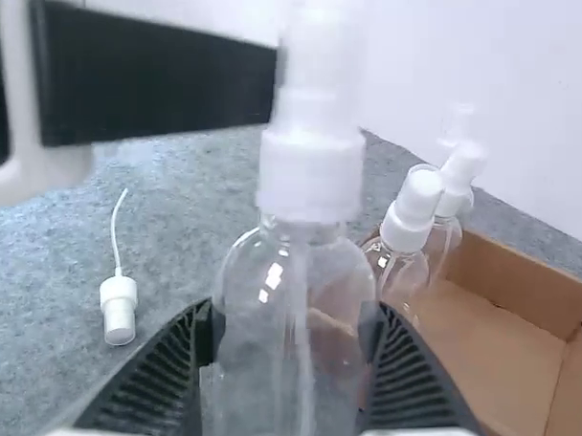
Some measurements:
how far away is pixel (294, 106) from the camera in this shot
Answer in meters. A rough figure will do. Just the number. 0.09
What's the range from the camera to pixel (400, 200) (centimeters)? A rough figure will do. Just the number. 20
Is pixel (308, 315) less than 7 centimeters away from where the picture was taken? nope
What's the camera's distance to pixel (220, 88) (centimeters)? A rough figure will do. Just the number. 9
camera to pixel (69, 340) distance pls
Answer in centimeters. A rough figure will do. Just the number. 27
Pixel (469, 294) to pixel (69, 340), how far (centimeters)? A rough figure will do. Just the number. 29
